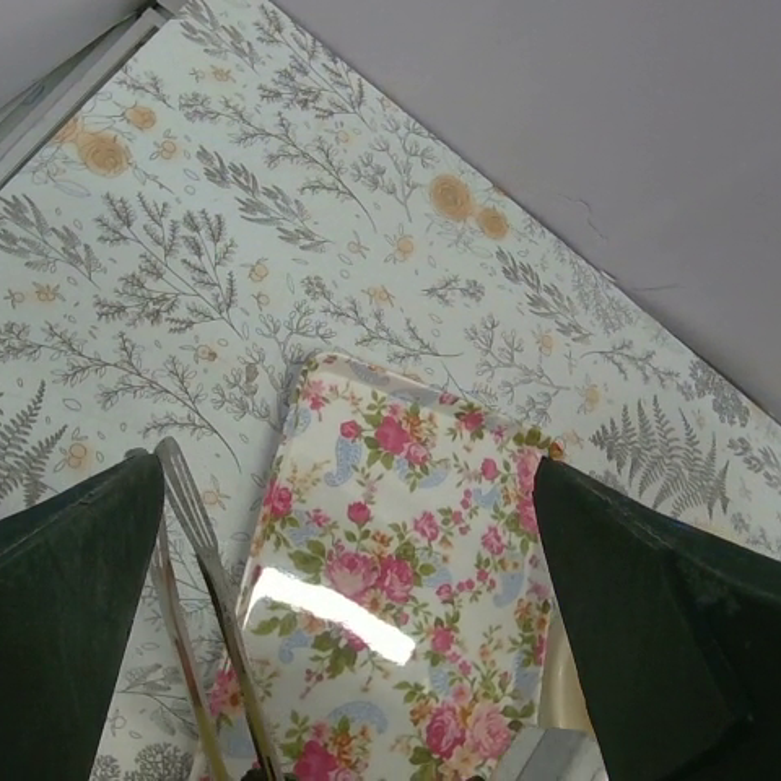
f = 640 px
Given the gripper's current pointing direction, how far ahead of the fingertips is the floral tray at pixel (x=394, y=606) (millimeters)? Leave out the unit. 75
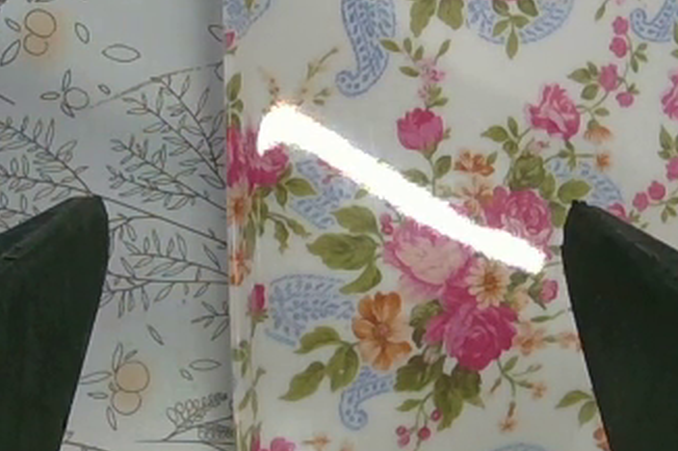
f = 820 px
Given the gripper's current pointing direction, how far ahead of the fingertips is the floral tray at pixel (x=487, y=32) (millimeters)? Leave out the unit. 118
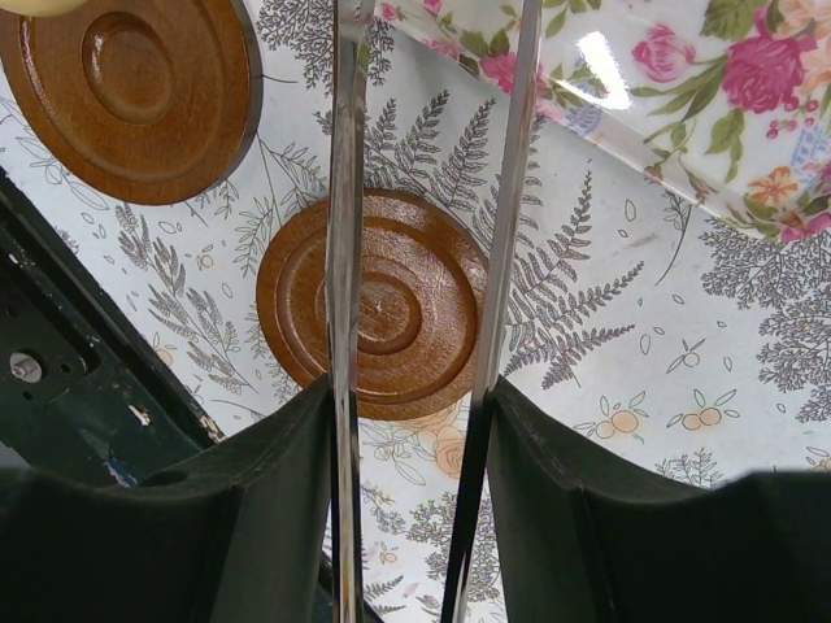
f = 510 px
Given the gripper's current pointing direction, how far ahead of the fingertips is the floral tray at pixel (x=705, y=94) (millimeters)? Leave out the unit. 92
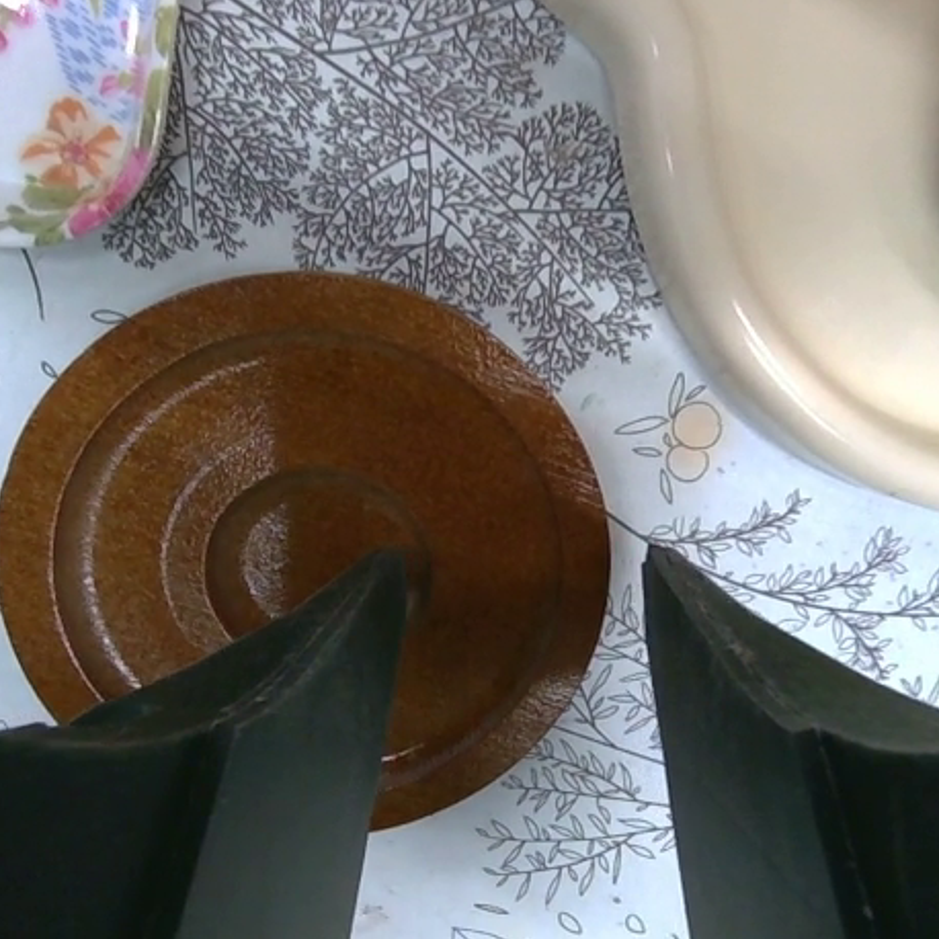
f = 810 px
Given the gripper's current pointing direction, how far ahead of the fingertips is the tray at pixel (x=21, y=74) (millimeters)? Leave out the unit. 52
